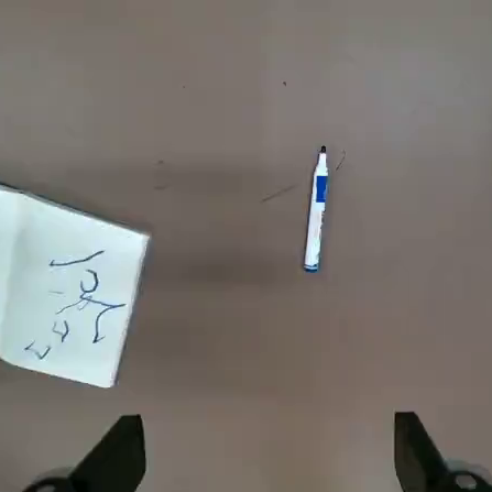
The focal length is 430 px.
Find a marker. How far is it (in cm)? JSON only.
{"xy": [315, 215], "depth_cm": 46.1}
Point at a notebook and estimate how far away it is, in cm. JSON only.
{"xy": [42, 292], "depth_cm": 49.8}
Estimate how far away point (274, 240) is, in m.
0.48
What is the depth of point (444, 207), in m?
0.47
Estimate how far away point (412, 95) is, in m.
0.43
